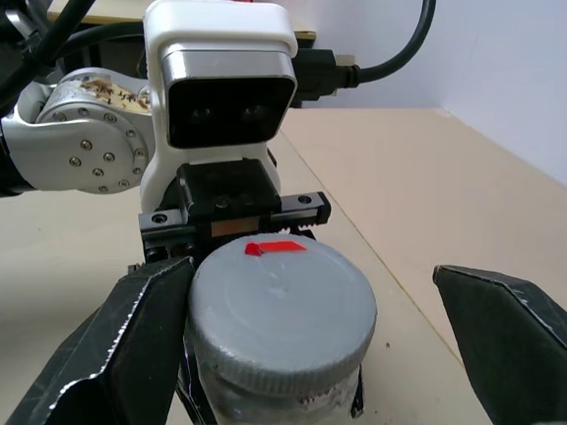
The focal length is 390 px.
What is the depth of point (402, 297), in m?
0.339
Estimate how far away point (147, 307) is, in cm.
6.9
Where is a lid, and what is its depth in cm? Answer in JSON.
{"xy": [283, 317], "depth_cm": 8.9}
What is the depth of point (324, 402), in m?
0.086
